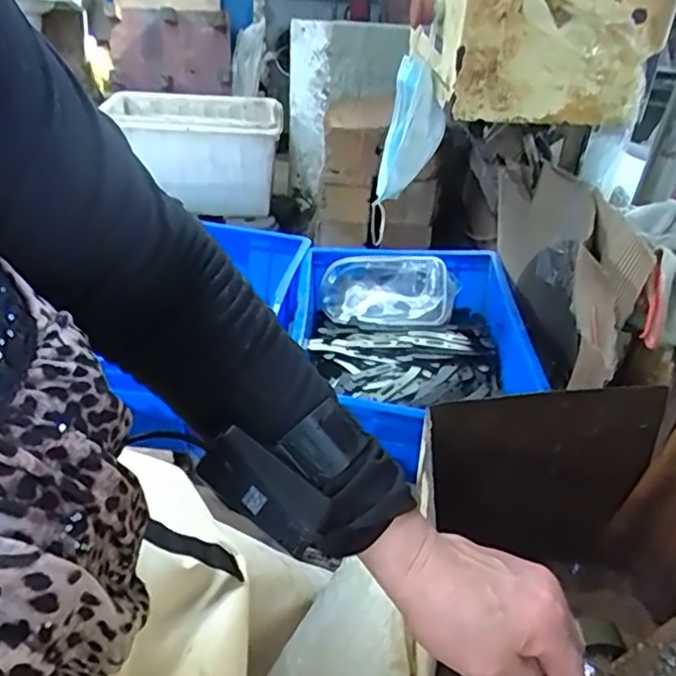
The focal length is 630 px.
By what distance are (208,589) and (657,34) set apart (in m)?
0.67

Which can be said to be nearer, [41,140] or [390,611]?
[41,140]

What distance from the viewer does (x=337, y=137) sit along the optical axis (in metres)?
2.29

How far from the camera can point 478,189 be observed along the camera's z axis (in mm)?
2281

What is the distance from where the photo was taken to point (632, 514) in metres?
0.59

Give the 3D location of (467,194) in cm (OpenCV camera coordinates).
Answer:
(48.5, -53.9, 235.8)

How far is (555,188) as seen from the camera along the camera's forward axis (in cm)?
74.7

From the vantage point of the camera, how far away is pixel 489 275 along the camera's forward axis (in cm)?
93.6

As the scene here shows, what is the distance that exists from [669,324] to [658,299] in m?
0.03

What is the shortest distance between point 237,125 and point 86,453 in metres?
2.34

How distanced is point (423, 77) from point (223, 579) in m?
0.55

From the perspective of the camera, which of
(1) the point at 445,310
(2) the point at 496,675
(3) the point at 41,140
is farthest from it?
(1) the point at 445,310

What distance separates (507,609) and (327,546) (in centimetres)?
10.4

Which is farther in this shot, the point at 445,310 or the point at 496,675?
the point at 445,310

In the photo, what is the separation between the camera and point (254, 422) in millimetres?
337

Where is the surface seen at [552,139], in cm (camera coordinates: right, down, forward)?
(28.6, -26.5, 83.8)

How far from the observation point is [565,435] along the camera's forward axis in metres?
0.57

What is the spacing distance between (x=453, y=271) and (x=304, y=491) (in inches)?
27.71

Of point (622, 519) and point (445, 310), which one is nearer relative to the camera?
point (622, 519)

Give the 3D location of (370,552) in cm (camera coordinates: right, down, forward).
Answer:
(1.8, 11.7, 34.7)

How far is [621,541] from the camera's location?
1.993 feet

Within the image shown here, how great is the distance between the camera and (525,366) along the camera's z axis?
2.539ft

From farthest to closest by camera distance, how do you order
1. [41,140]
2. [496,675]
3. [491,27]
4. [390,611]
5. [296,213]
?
1. [296,213]
2. [491,27]
3. [390,611]
4. [496,675]
5. [41,140]
